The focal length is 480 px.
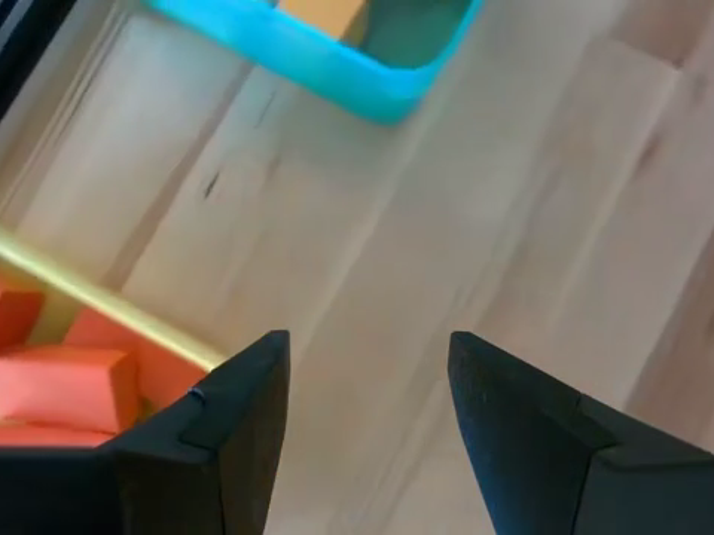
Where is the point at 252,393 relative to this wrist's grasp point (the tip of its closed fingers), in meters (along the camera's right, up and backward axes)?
(-0.021, 0.001, 0.037)

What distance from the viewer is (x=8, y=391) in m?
0.188

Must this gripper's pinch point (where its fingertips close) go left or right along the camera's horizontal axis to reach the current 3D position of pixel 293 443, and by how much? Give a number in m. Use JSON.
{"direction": "left", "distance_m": 0.033}

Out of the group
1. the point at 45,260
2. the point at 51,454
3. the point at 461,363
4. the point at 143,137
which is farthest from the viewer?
the point at 143,137

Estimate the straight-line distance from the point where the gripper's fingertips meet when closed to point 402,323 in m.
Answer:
0.109

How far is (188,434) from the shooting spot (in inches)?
2.37

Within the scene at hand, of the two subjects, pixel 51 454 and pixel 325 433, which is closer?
pixel 51 454

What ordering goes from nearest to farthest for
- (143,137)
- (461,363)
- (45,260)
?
(461,363)
(45,260)
(143,137)

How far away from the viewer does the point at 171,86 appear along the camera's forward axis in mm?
228

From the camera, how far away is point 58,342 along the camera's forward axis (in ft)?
0.696

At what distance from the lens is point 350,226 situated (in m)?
0.222

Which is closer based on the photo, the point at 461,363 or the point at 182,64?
the point at 461,363

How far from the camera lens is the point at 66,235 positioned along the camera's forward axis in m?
0.219

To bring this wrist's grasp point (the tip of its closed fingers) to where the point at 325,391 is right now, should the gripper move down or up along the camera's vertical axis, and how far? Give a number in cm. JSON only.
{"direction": "down", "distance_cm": 3.5}

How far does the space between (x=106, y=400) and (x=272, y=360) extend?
0.131m

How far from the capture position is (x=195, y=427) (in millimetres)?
62

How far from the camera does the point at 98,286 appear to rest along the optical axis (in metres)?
0.215

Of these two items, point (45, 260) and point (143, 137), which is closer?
point (45, 260)

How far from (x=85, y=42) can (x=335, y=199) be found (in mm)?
147

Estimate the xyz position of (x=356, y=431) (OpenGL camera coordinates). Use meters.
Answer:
(-0.001, -0.072, -0.212)

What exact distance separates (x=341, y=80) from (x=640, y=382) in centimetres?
18.3

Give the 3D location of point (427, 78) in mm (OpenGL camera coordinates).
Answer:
(24, 66, -170)

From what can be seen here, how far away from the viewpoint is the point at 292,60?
19.9 cm

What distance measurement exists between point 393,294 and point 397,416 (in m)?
0.054

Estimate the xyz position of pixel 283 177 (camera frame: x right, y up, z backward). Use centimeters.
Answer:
(-3.5, 4.2, -22.4)

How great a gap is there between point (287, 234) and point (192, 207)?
0.153ft

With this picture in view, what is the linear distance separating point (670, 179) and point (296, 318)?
183 mm
